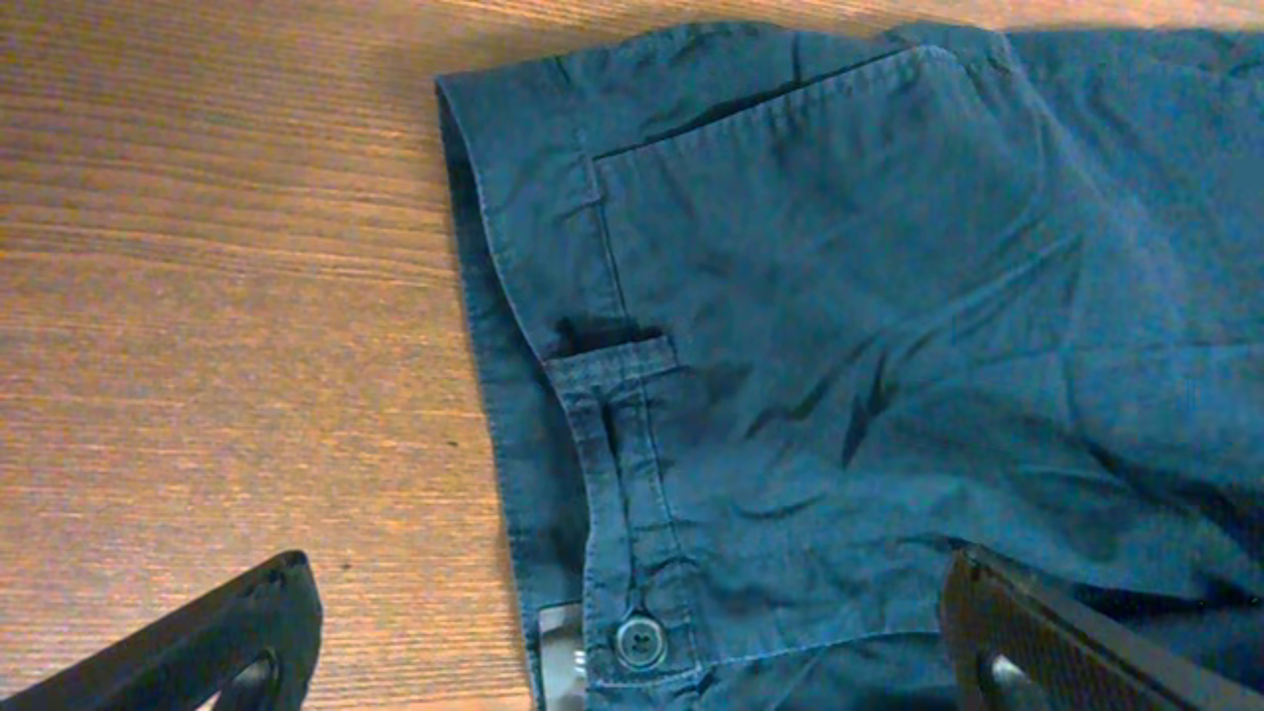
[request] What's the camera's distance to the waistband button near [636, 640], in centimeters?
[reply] 22.3 cm
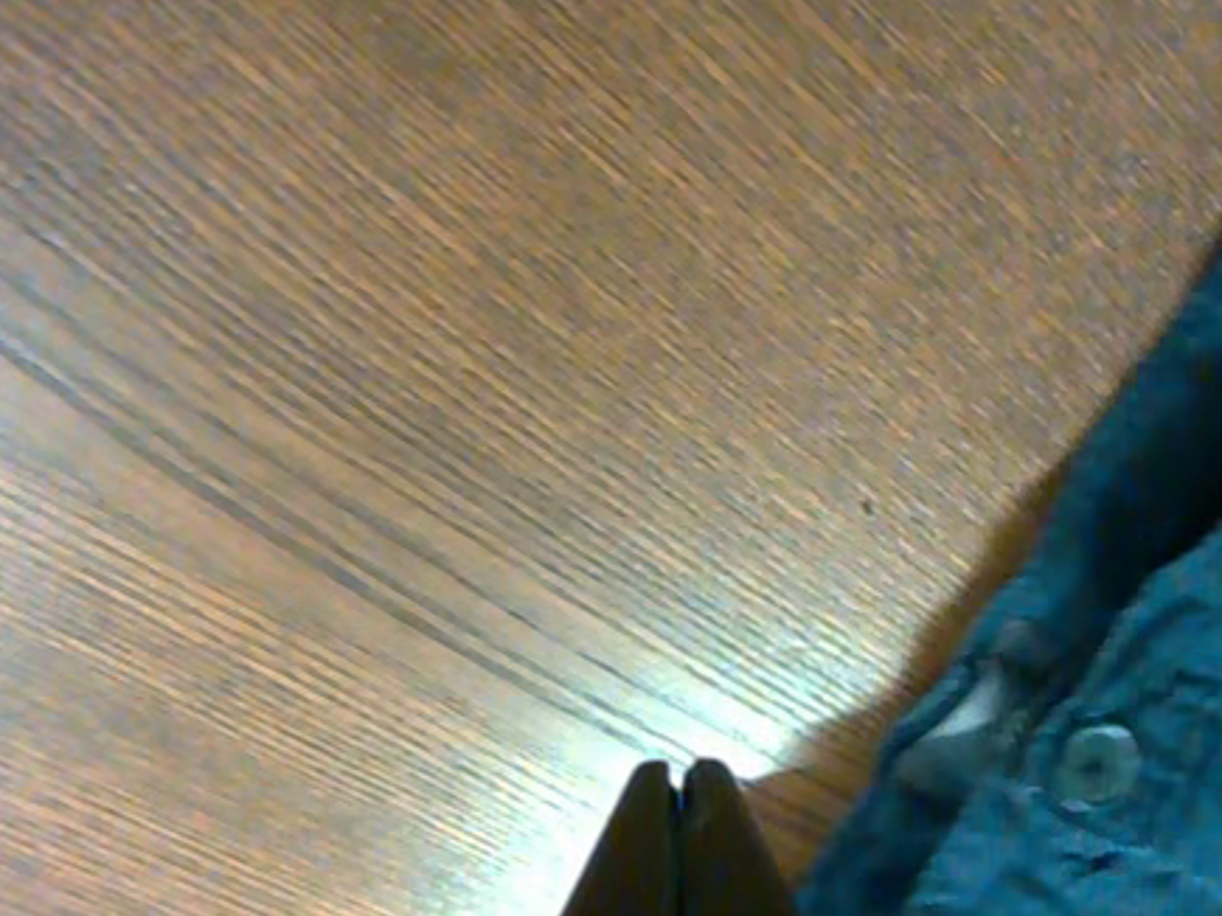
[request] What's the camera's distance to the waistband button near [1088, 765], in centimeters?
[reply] 18.6 cm
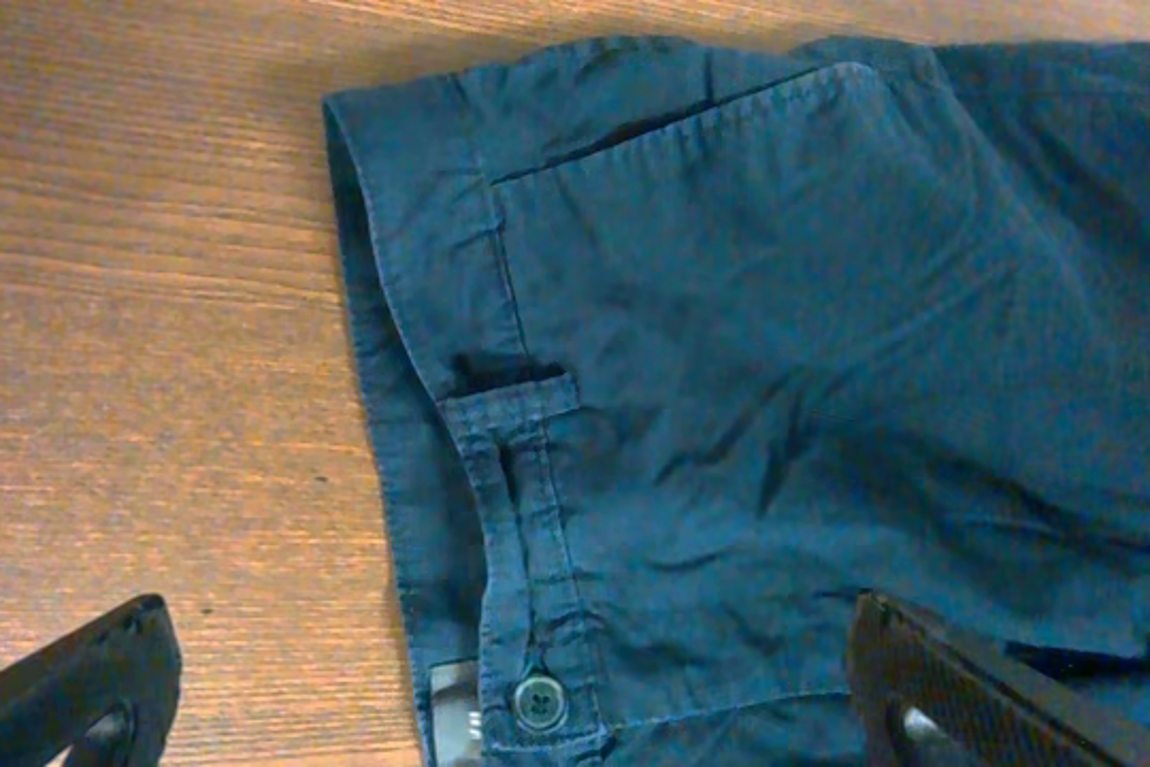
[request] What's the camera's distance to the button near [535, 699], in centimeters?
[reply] 21.8 cm
